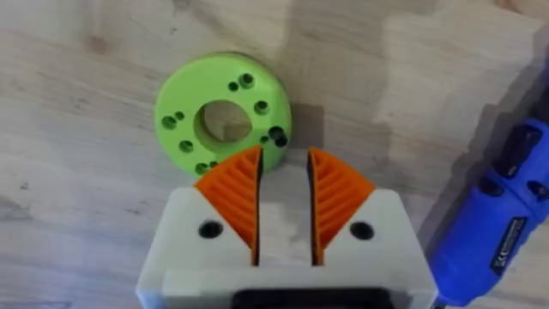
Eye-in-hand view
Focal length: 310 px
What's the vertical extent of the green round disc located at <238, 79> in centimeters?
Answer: I'd say 2.1 centimeters.
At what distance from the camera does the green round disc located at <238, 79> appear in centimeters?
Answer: 19.1 centimeters from the camera.
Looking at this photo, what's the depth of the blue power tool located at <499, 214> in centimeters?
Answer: It's roughly 20.8 centimeters from the lens.
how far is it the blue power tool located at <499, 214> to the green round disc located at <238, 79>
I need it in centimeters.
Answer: Around 19.2 centimeters.
